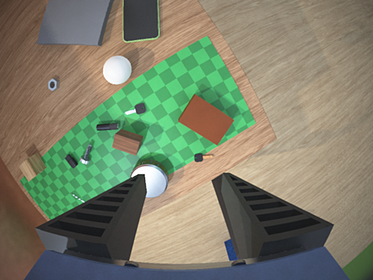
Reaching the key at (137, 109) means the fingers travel 9.5 centimeters left, 2.8 centimeters up and 26.5 centimeters forward.
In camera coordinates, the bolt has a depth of 38.5 centimeters.
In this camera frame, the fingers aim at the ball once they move up.
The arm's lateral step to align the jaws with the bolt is 22.6 centimeters left.
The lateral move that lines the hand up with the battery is 16.2 centimeters left.
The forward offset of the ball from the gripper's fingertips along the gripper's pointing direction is 21.2 centimeters.
